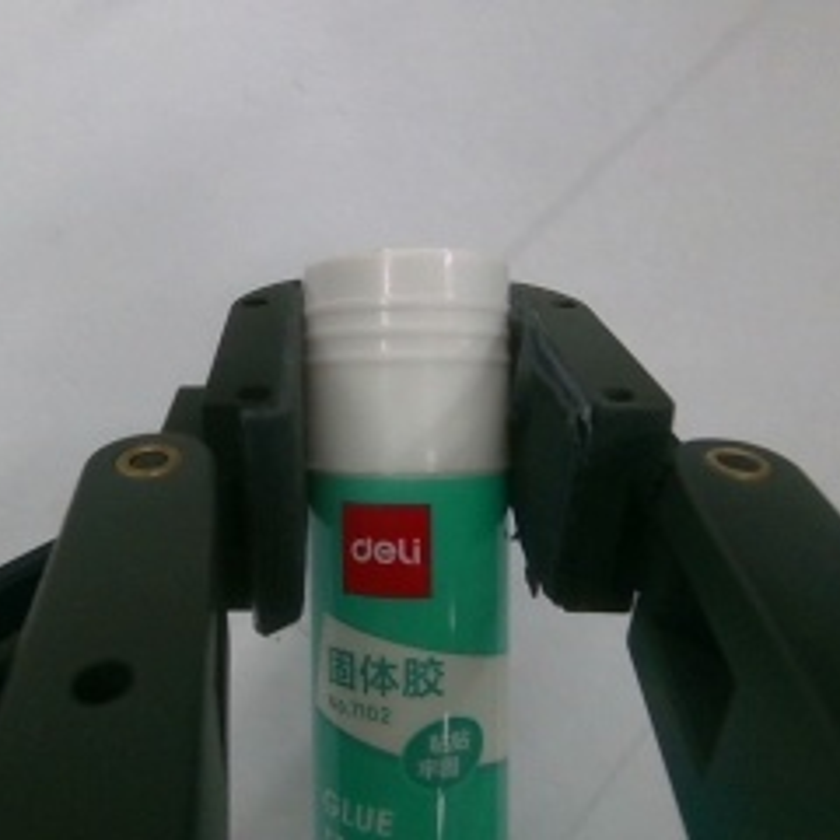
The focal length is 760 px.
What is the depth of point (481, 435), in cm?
9.2
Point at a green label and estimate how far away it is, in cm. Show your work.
Pixel: (407, 533)
Edges: (316, 658), (505, 658)
Span in pixels = 505 − 316 = 189 px
Real span ≈ 2.2 cm
Depth = focal length × real span ÷ span in pixels = 760 × 2.2 ÷ 189 = 8.8 cm
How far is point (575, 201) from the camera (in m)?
0.20
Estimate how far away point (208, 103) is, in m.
0.21
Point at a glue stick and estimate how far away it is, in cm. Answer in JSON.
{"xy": [404, 306], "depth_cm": 9.2}
